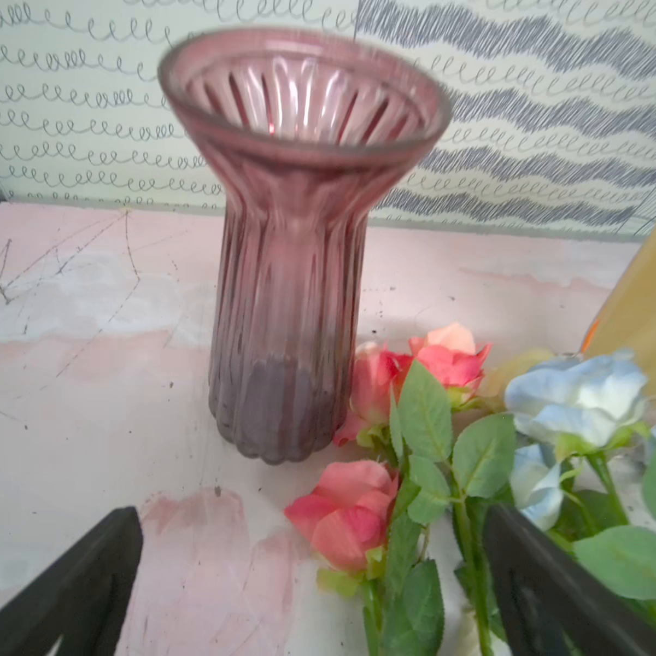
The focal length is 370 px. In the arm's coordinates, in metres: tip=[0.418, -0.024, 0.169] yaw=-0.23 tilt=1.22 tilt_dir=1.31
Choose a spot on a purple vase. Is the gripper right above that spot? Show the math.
Purple vase: pixel (287, 285)
Going straight down, the gripper lands at: (291, 614)
Offset right in the image: about -0.009 m
Offset up in the image: about 0.083 m
Image right, in the arm's axes = (cos(yaw), sin(yaw)) = (cos(-0.23), sin(-0.23)) = (0.974, -0.228)
Image up, in the arm's axes = (-sin(yaw), cos(yaw)) = (0.228, 0.974)
Move = offset right * image right + offset up * image up = -0.009 * (0.974, -0.228) + 0.083 * (0.228, 0.974) = (0.010, 0.083) m
Target = tip + move = (0.418, -0.024) + (0.010, 0.083) = (0.428, 0.059) m
Distance to move = sqrt(0.010^2 + 0.083^2) = 0.084 m
Lined up (within 0.02 m)? 0.084 >= 0.02, so no
